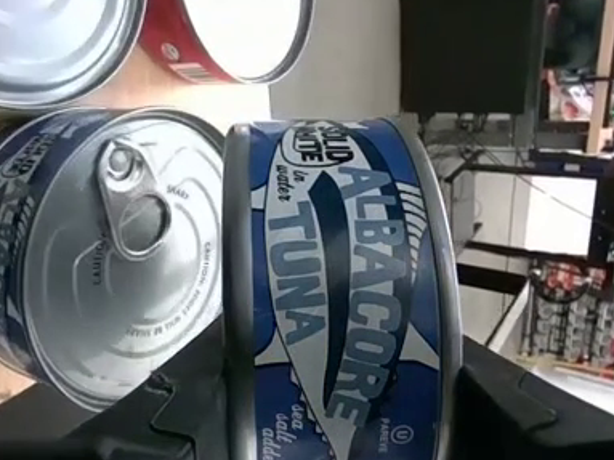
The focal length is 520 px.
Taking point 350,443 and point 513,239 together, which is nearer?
point 350,443

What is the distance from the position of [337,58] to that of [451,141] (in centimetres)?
97.2

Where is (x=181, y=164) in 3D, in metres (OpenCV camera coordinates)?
(-0.036, -0.019, 0.147)

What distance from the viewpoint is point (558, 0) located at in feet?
9.95

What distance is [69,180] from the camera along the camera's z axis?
0.386 ft

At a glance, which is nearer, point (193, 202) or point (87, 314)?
point (87, 314)

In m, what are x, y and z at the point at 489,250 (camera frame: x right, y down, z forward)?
(1.115, 0.130, 3.240)

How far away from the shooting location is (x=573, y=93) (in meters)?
2.76

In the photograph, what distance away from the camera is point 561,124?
265.2cm

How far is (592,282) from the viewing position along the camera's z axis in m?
2.73

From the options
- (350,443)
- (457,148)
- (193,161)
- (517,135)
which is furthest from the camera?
(457,148)

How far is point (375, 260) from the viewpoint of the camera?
3.10 inches

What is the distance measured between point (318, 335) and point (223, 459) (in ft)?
0.07

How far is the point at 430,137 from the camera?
2.73m

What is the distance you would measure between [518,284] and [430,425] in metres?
0.17

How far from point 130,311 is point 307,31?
0.16 meters

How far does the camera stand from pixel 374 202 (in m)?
0.08

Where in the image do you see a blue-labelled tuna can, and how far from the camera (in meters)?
(332,321), 0.077 meters
